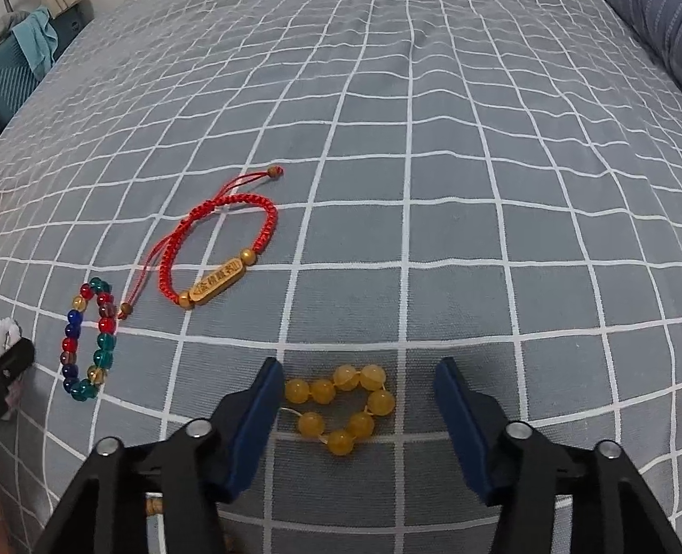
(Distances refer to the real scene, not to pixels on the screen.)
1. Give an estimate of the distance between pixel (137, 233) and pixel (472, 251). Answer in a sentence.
I'd say 192 millimeters.
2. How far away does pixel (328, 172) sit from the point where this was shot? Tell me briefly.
Around 178 millimeters.
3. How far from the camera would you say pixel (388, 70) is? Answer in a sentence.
That's 235 millimeters.
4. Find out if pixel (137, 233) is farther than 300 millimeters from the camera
no
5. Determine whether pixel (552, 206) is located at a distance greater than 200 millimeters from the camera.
no
